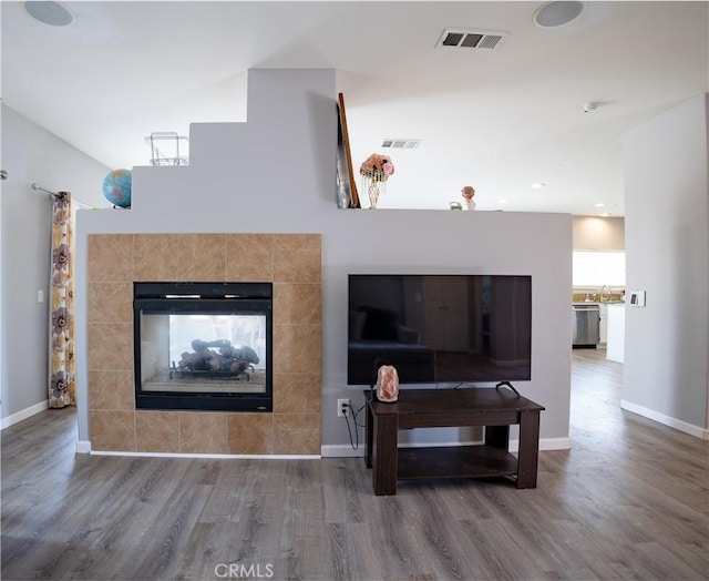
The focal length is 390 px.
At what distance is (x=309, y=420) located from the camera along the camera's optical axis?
2.76 m

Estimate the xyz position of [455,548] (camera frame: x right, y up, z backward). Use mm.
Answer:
(474, -1204, -1832)

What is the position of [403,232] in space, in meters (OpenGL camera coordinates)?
(0.35, 0.42, -2.81)

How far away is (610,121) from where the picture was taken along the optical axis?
3.66m

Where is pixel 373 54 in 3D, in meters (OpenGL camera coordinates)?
(0.13, 1.59, -2.64)

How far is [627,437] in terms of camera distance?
3.19 m

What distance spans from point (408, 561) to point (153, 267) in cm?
238

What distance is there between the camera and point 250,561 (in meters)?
1.73

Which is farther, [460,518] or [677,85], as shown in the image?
[677,85]

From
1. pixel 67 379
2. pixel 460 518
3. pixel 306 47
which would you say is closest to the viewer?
pixel 460 518

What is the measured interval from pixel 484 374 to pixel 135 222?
8.71 feet

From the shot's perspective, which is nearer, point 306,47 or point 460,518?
point 460,518

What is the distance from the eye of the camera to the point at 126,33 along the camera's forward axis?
2.41 metres

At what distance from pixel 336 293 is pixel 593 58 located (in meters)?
2.37

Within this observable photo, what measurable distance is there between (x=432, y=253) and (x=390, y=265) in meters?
0.32

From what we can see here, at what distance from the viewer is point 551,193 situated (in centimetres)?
636

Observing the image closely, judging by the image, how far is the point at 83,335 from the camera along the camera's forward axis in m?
2.80

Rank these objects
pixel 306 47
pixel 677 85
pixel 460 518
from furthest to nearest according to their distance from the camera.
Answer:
pixel 677 85 → pixel 306 47 → pixel 460 518

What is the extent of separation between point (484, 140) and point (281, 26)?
2517 mm

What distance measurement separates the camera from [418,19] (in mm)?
2297

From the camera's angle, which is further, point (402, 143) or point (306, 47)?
point (402, 143)

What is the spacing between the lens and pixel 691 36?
8.01 ft

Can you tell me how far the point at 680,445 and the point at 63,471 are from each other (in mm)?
4434
